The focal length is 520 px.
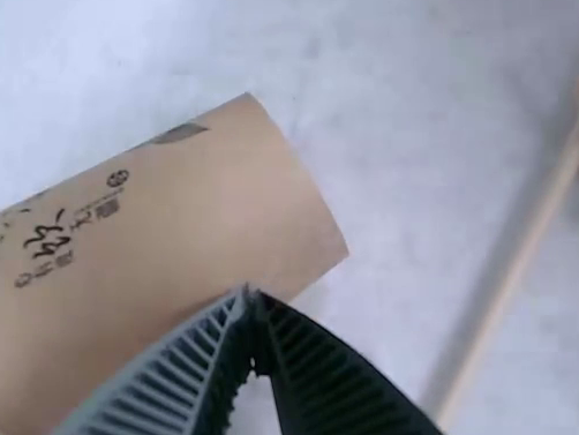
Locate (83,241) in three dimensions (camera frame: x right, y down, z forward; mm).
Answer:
(-45, 5, 114)

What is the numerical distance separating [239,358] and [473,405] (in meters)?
0.070

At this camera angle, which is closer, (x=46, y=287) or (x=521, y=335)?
(x=46, y=287)

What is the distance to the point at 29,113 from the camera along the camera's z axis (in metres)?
0.202

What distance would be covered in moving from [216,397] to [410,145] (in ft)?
0.328

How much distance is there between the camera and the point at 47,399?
0.110m

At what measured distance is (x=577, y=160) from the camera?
0.148 meters

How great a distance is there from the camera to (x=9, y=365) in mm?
108

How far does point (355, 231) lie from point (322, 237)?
0.031 metres

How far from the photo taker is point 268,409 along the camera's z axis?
15.4 centimetres

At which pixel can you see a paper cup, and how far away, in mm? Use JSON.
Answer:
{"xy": [110, 274], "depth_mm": 114}

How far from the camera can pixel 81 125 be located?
19.5cm

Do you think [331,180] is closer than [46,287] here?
No

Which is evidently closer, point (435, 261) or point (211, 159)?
point (211, 159)

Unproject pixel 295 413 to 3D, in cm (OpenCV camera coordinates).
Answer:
(0.1, 3.5, 9.3)

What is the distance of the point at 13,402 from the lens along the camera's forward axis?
10.8 cm

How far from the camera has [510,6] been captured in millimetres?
163
